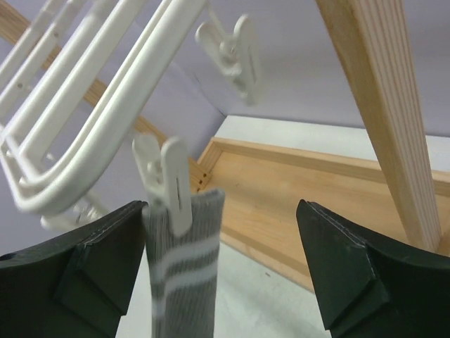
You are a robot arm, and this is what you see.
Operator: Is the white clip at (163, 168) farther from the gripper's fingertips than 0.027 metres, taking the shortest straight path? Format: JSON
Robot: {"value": true}
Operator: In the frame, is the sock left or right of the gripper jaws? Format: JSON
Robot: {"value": "left"}
